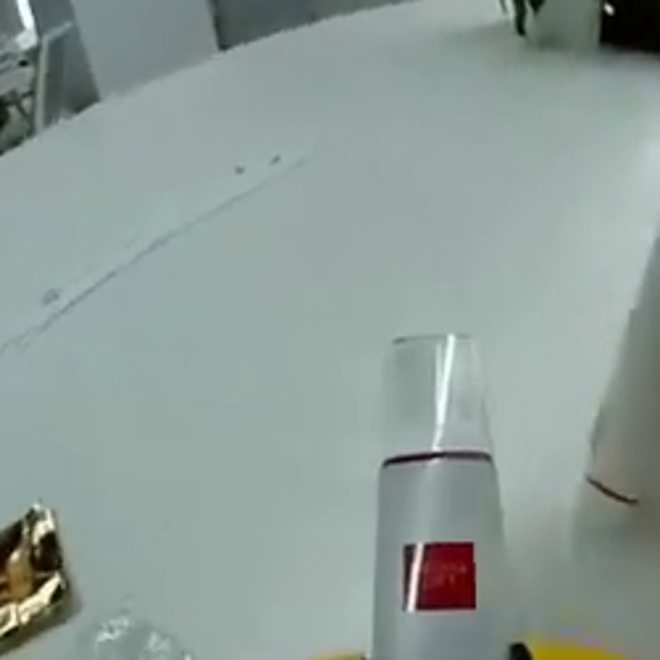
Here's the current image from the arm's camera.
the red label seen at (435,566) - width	1.4 centimetres
